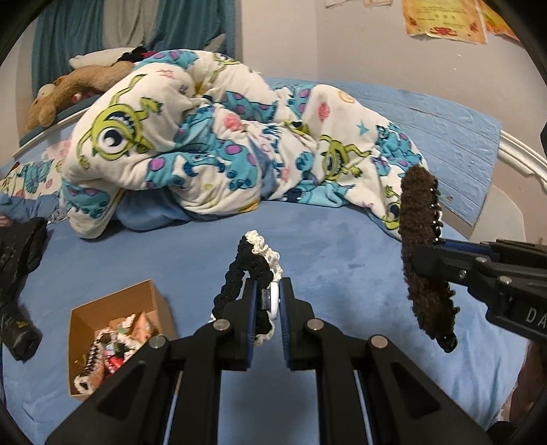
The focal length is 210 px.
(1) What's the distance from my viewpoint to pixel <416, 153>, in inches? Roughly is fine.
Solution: 23 in
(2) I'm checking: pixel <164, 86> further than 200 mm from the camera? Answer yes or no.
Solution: Yes
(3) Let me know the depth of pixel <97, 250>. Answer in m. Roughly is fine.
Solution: 0.50 m
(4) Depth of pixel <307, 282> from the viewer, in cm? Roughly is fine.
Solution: 39 cm
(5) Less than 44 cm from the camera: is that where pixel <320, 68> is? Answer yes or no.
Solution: No
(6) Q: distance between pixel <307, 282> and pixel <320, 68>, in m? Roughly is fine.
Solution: 1.26 m
